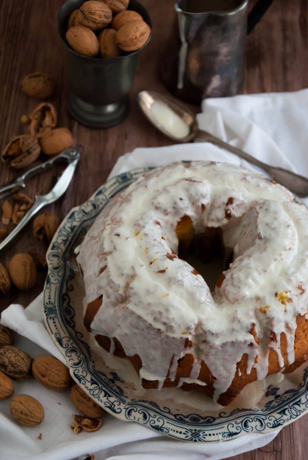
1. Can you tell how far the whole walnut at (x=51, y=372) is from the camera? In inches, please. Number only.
26.3
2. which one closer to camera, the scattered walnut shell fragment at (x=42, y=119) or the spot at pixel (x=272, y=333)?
spot at pixel (x=272, y=333)
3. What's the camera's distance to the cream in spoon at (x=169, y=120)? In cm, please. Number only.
84.8
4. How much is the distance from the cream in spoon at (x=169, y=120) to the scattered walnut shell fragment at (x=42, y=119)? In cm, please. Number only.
13.9
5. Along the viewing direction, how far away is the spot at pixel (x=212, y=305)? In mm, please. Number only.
630
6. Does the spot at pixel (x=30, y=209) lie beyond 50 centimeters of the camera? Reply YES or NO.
YES
